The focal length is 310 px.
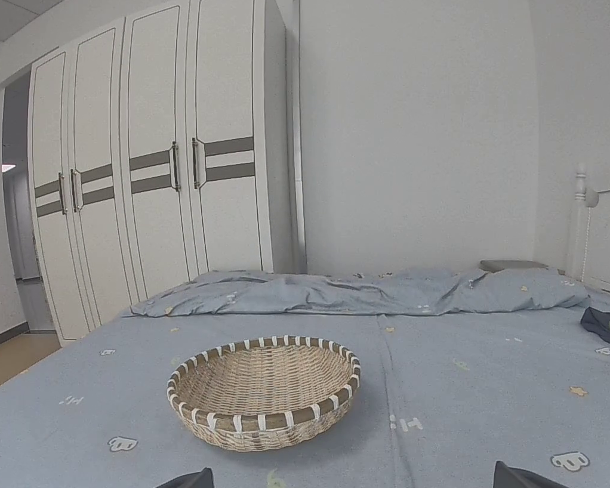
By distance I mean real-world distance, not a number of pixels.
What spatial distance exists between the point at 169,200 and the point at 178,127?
1.156 ft

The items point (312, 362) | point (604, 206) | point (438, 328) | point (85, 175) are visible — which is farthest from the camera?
point (85, 175)

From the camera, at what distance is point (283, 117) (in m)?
1.819

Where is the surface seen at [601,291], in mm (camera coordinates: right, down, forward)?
(1237, 128, 939)

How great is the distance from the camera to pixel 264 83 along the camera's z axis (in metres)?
1.421

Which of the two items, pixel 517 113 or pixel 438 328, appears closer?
pixel 438 328

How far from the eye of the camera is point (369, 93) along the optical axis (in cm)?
185.6

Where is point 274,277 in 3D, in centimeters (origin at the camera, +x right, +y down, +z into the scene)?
(-12.0, 12.7, 123.8)

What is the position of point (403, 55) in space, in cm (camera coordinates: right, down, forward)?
(56.5, -120.7, 180.3)

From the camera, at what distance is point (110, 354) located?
27.96 inches

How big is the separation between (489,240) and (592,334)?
4.320ft

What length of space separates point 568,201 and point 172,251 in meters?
2.125

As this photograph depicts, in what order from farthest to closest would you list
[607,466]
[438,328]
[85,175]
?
[85,175], [438,328], [607,466]

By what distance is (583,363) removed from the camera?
445 mm

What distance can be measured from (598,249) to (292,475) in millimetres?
1573

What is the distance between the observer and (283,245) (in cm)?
172.0

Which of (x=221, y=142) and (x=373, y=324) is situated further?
(x=221, y=142)

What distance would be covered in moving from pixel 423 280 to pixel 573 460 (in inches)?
31.48

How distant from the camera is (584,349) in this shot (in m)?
0.505

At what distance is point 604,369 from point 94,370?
111.7cm

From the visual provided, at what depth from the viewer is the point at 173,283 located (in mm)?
1573

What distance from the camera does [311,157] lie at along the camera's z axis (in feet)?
6.331

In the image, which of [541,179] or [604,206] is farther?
[541,179]
